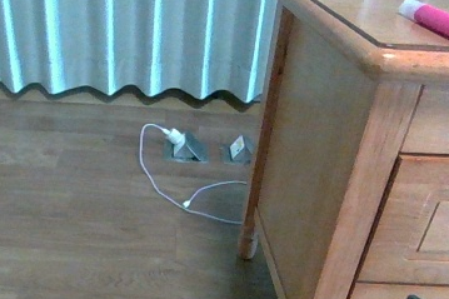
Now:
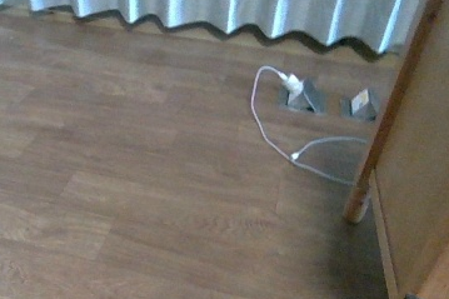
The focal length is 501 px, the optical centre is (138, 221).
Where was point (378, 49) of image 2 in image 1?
[245, 99]
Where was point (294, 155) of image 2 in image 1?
[186, 203]
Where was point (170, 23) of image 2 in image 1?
[54, 90]
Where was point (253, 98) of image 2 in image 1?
[141, 153]
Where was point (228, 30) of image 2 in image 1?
[110, 93]
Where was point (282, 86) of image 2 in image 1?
[166, 140]
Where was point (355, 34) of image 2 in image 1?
[225, 87]
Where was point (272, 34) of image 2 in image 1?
[150, 93]
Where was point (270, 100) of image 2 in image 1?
[157, 154]
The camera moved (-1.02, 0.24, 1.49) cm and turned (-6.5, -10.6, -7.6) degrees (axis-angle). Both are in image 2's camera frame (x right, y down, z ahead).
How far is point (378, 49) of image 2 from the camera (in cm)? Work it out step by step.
Same point in image 1: (245, 99)
Lens distortion: small
Without the rotation = (245, 99) rotated by (6.5, 10.6, 7.6) degrees = (374, 50)
Shift in x = 374 - 378 = -4 px, too small to triangulate
Depth ≈ 152.8 cm
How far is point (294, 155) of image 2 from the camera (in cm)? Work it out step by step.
Same point in image 1: (186, 203)
Lens distortion: small
Without the rotation = (186, 203) rotated by (6.5, 10.6, 7.6) degrees = (289, 157)
Shift in x = 289 - 294 = -5 px, too small to triangulate
Depth ≈ 111.4 cm
